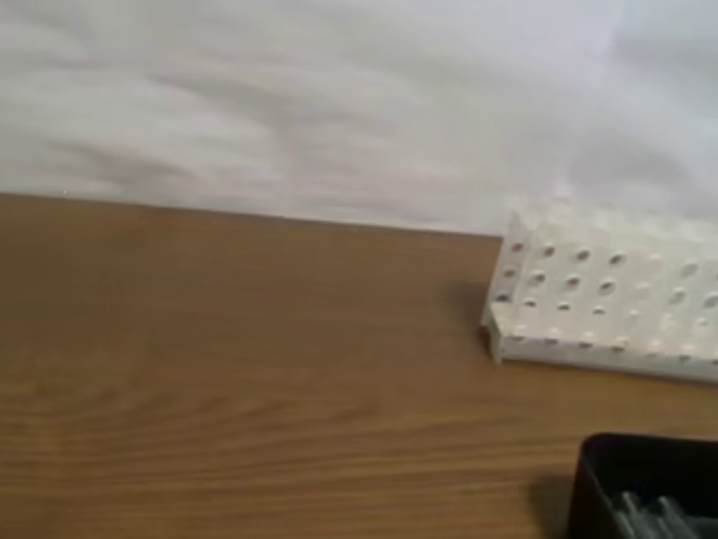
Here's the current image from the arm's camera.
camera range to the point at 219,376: 419 mm
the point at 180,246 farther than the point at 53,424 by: 201 mm
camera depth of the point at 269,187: 632 mm
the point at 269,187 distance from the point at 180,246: 108 mm
